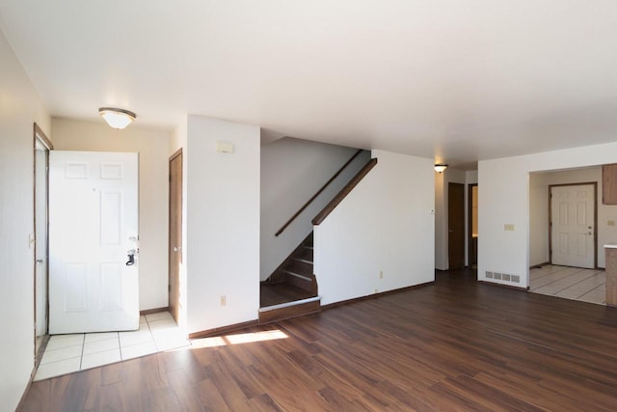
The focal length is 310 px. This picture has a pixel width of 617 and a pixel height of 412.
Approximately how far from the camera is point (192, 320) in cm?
328

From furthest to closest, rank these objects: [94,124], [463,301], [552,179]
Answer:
[552,179], [463,301], [94,124]

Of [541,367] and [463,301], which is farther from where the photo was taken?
[463,301]

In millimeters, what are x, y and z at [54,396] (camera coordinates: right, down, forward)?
(-1890, 1413, 2295)

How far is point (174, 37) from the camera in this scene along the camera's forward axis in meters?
1.75

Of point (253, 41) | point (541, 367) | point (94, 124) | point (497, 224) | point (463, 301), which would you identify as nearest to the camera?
point (253, 41)

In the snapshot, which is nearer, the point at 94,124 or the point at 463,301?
the point at 94,124

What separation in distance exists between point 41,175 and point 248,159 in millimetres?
2187

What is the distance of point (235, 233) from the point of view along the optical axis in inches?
140

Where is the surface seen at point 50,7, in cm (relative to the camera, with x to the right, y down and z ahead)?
(-126, -97, 150)

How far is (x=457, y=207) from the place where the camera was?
7.29 meters

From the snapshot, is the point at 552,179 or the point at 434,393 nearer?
the point at 434,393

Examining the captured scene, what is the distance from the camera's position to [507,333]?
348cm

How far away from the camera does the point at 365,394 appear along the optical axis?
2320 mm

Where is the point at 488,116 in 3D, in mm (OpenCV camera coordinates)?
(1841, -918, 3158)

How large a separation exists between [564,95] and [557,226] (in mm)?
6625

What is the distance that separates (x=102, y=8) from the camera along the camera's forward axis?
151 cm

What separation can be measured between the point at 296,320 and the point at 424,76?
304cm

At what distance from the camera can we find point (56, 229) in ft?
10.8

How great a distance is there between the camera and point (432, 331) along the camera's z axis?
3529 mm

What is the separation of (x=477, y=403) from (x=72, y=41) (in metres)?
3.53

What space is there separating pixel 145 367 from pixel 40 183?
2263mm

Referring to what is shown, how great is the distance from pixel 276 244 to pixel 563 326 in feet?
13.2
